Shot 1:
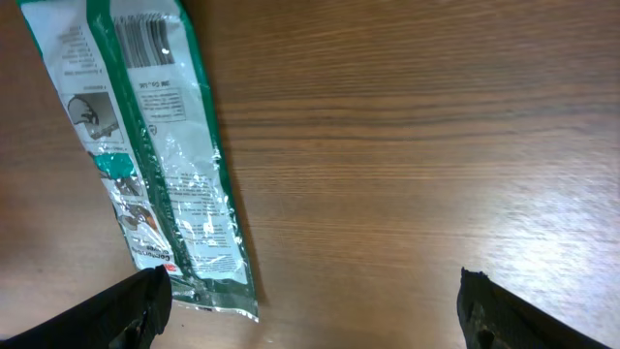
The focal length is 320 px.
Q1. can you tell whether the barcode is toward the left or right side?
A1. left

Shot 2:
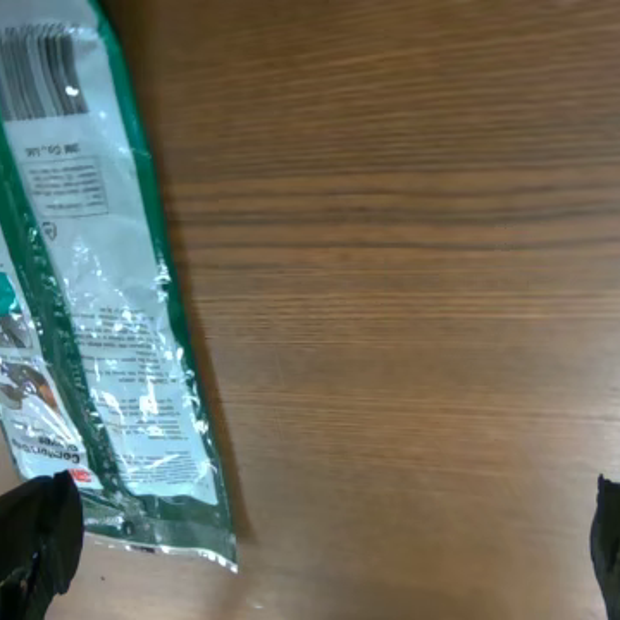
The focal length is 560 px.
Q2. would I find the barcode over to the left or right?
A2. left

